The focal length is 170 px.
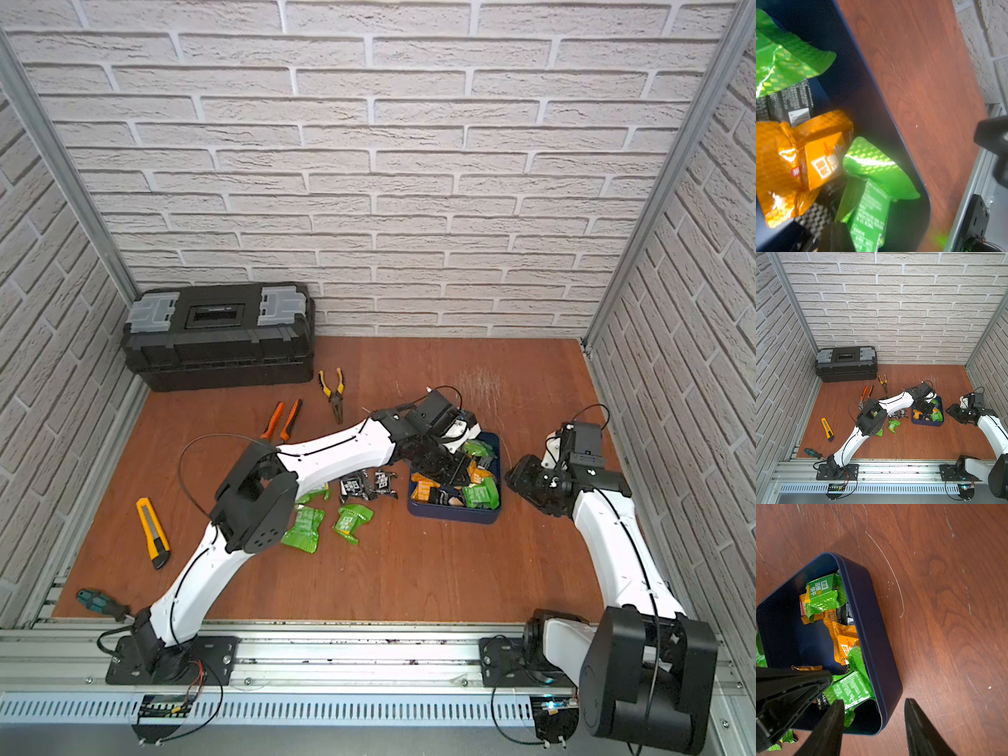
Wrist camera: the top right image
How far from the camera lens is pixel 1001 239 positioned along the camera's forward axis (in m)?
0.463

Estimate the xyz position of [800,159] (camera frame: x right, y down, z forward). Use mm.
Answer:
(-51, 20, 97)

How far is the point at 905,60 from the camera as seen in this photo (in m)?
0.226

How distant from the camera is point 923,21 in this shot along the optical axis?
259 mm

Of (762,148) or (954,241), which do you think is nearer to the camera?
(762,148)

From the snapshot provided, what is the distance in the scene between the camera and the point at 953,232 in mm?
308

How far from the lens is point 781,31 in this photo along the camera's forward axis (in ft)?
0.324

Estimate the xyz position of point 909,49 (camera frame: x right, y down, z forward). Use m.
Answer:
(0.030, -0.090, 0.232)

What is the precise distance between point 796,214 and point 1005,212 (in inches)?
20.95

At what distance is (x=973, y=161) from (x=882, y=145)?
0.309 metres

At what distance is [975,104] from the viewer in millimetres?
394

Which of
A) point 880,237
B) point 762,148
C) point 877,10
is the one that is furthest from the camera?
point 877,10

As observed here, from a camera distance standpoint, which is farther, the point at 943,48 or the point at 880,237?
the point at 943,48

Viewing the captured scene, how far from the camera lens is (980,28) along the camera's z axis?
1.309 ft

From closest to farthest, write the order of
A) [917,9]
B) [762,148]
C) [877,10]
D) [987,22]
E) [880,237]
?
[762,148] < [880,237] < [877,10] < [917,9] < [987,22]

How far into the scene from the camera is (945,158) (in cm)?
29.8

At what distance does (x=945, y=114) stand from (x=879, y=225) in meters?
0.222

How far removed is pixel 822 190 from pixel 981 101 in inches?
15.56

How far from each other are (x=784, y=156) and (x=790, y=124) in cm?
2.1

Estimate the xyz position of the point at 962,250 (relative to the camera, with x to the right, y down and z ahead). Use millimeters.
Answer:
(120, 185, 304)

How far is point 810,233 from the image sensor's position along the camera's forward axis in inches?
4.24

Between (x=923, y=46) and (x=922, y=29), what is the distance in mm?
21
